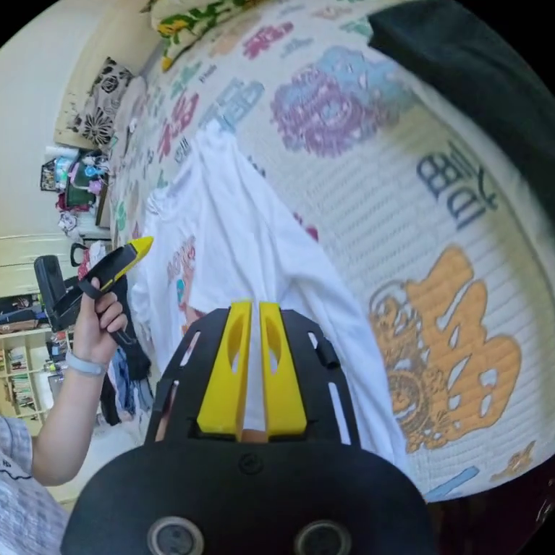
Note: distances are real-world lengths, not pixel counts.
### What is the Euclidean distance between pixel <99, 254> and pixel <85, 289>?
130.8 centimetres.

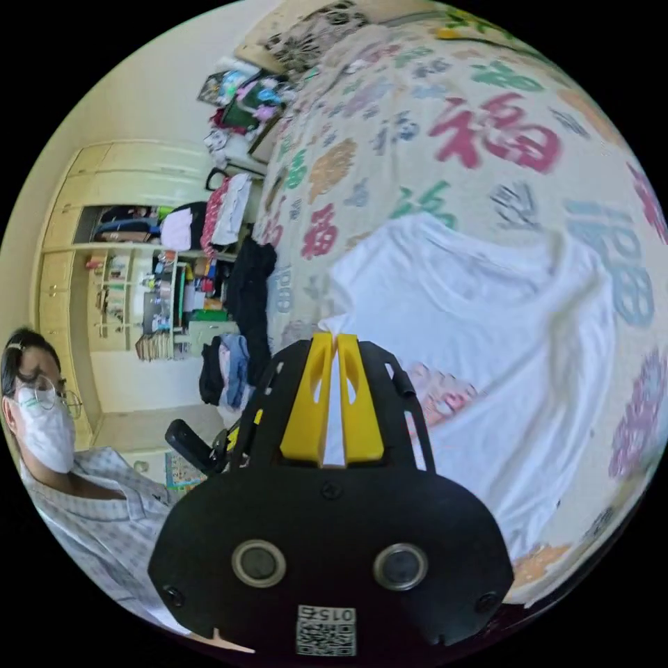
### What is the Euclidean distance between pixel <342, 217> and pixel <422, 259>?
17.9 centimetres.

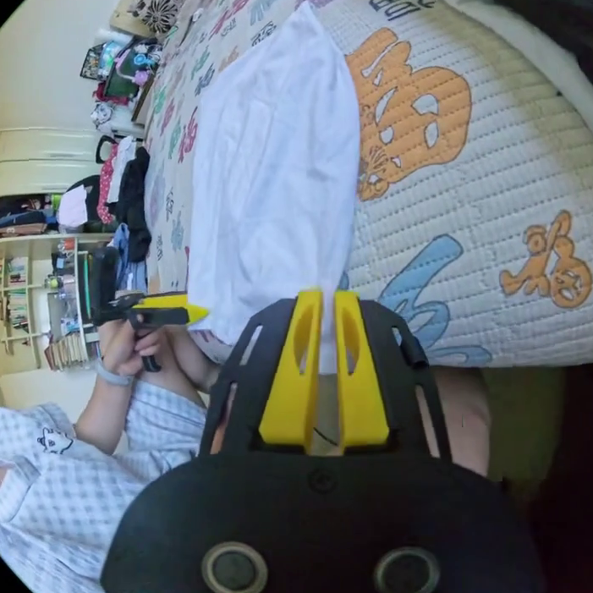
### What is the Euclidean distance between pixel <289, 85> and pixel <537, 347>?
28.0 centimetres.

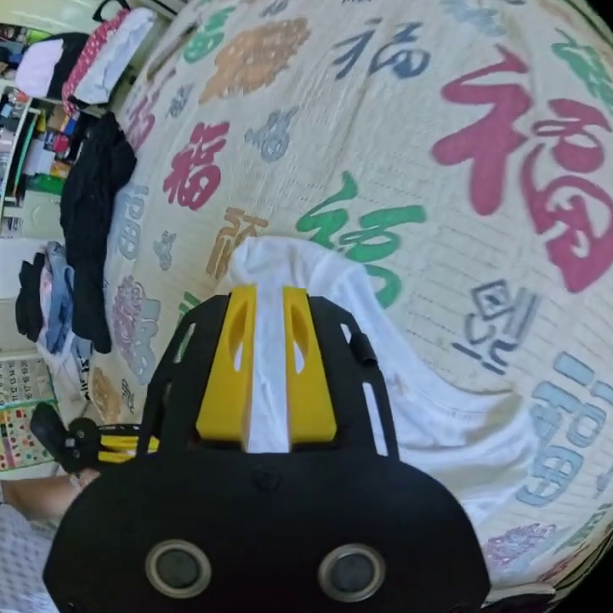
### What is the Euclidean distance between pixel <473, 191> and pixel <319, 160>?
11.8 centimetres.

